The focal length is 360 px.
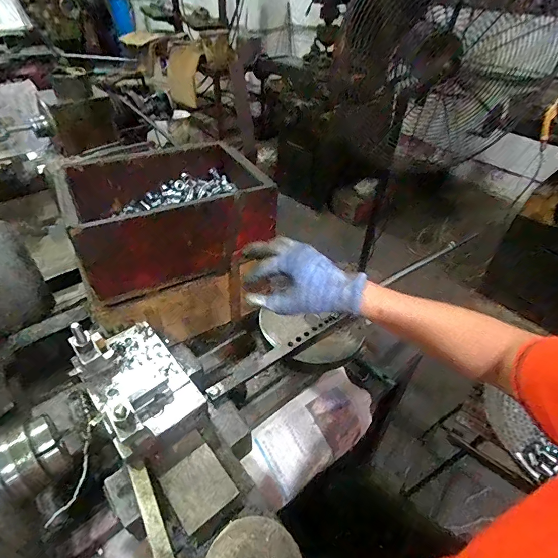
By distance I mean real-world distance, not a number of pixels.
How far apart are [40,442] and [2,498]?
0.172ft

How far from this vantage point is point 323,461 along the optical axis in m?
0.614

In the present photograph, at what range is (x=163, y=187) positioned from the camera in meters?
0.777

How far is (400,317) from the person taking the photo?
1.372 feet

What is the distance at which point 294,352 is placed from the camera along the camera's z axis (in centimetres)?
60.5

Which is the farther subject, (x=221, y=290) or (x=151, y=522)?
(x=221, y=290)

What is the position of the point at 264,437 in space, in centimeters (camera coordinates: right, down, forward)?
(-2.4, 26.5, 60.5)

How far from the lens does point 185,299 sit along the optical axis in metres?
0.740

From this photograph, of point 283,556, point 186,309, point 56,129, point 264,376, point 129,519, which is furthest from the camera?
point 56,129

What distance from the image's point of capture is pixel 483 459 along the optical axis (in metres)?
0.728

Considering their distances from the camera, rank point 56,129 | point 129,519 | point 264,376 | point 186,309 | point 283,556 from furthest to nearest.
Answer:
point 56,129, point 186,309, point 264,376, point 129,519, point 283,556

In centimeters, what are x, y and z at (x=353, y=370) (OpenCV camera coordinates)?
(14.9, 18.4, 72.6)

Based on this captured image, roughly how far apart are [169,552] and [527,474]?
641 millimetres

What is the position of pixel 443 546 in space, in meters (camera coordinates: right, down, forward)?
(0.232, 0.378, 0.513)

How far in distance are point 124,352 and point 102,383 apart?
0.054 metres

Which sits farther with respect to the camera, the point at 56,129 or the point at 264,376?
the point at 56,129

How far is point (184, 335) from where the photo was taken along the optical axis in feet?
2.501

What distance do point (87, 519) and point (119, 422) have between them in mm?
143

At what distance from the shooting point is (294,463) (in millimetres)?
599

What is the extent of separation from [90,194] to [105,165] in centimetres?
7.8

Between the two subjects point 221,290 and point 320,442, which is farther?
point 221,290

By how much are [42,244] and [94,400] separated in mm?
841

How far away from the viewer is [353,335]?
0.646m
